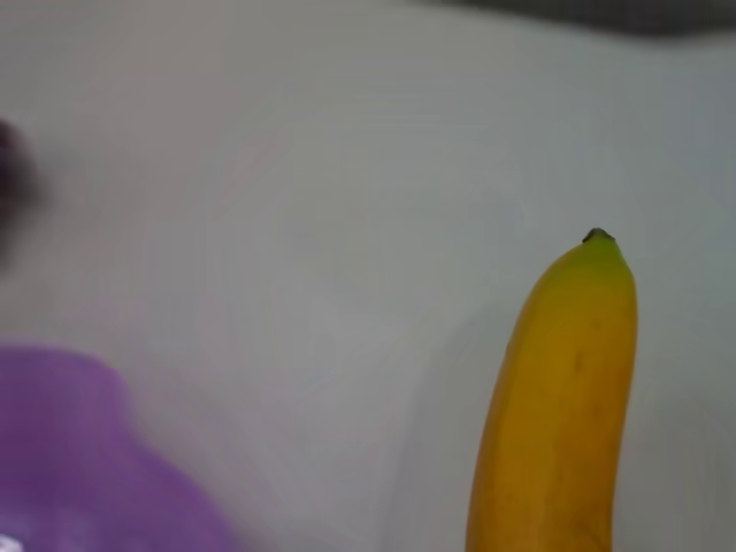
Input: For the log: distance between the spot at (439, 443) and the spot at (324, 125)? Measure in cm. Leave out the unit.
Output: 19.2
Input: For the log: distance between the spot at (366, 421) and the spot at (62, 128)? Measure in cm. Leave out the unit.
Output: 25.2
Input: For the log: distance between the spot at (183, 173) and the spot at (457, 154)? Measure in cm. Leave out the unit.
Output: 14.3
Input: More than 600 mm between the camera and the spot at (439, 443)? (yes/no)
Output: No
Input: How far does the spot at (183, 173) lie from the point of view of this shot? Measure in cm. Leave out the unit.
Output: 36.5
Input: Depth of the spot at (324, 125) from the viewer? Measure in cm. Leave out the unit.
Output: 37.9
